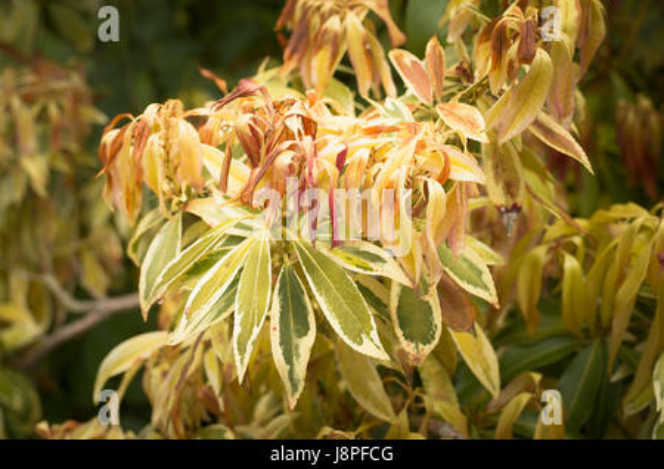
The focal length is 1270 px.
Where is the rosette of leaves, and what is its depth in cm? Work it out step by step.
Pixel: (310, 264)
Edge pixels: (106, 188), (493, 288)
Span in the image = sqrt((493 - 106)**2 + (288 - 188)**2) = 400 px
Real span ~ 16.5 cm
Distance = focal length * real span / span in the image = 1270 * 16.5 / 400 = 52.4 cm
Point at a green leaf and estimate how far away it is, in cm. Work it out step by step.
Pixel: (251, 301)
Edge pixels: (239, 381), (264, 232)
Span in the image = sqrt((264 - 239)**2 + (381 - 232)**2) = 151 px
Real span ~ 6.0 cm
Distance = focal length * real span / span in the image = 1270 * 6.0 / 151 = 50.5 cm
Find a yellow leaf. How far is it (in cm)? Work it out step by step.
Pixel: (524, 99)
Edge pixels: (499, 143), (548, 55)
Span in the image = sqrt((548 - 499)**2 + (143 - 55)**2) = 101 px
Real span ~ 4.2 cm
Distance = focal length * real span / span in the image = 1270 * 4.2 / 101 = 52.8 cm
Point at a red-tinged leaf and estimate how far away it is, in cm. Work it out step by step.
Pixel: (436, 65)
Edge pixels: (433, 36), (438, 99)
Span in the image = sqrt((438 - 433)**2 + (99 - 36)**2) = 63 px
Real span ~ 2.8 cm
Distance = focal length * real span / span in the image = 1270 * 2.8 / 63 = 56.4 cm
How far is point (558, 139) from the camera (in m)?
0.54
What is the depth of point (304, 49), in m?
0.63
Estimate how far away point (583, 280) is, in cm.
63.2
